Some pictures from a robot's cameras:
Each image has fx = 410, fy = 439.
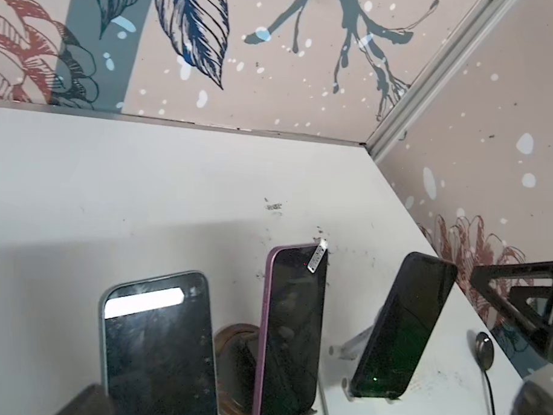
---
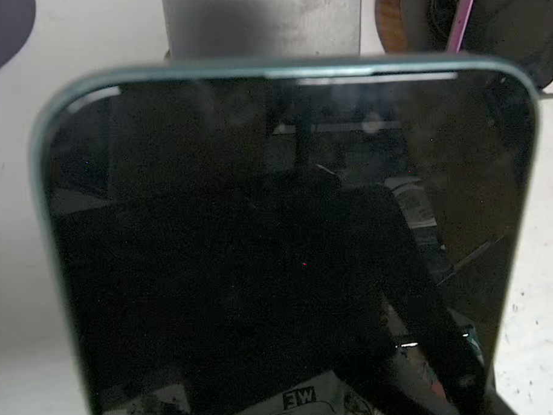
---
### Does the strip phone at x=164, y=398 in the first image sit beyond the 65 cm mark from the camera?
no

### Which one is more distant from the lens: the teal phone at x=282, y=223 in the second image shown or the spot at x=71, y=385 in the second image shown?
the spot at x=71, y=385 in the second image shown

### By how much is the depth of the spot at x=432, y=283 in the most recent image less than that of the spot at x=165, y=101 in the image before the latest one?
54.0 cm

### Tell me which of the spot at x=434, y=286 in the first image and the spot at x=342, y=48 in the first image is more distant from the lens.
the spot at x=342, y=48 in the first image

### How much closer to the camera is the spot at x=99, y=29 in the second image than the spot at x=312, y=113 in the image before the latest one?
57.1 cm

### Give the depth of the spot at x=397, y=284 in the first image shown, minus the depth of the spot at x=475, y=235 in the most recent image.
31.5 cm

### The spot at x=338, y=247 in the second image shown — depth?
approximately 6.2 cm

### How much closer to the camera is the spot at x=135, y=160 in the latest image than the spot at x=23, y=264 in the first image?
32.8 cm

